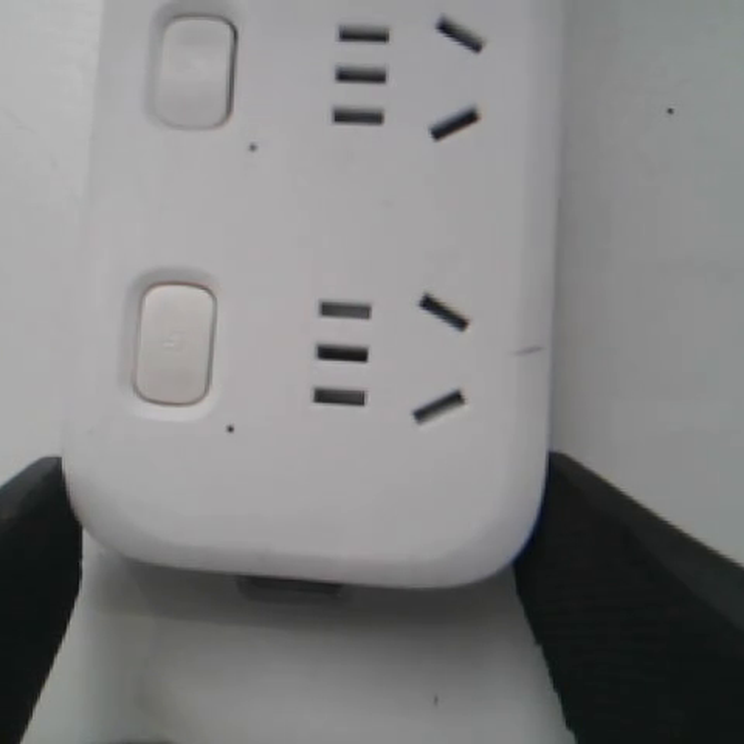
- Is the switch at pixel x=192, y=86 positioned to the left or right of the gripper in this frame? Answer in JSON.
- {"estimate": "left"}
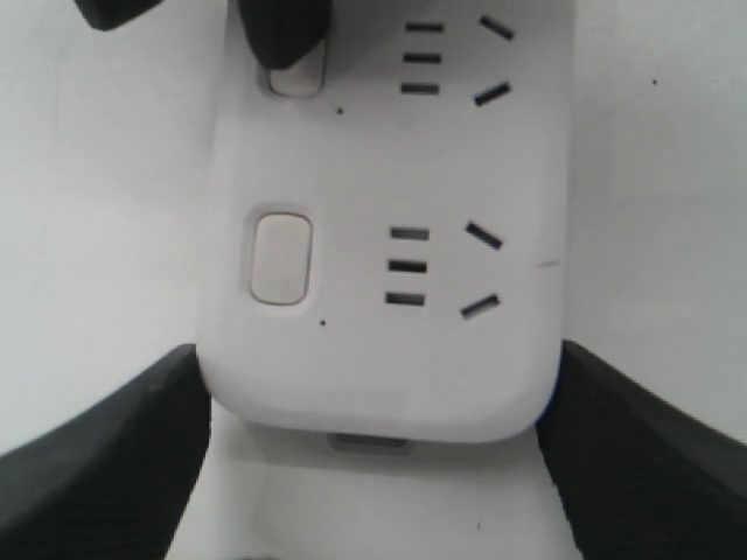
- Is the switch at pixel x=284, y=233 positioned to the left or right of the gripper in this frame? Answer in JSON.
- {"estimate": "left"}
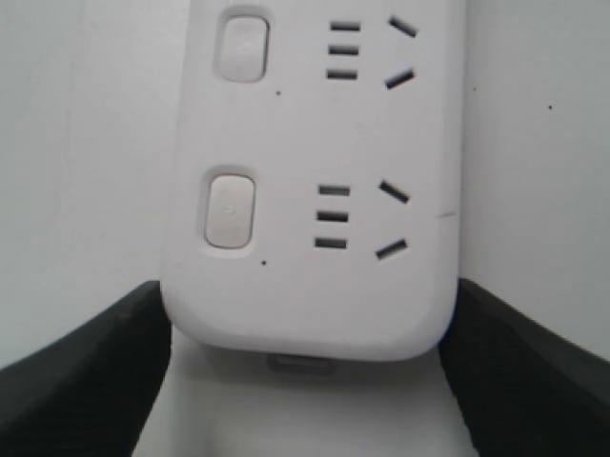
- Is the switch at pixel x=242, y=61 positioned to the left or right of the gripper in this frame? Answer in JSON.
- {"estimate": "left"}
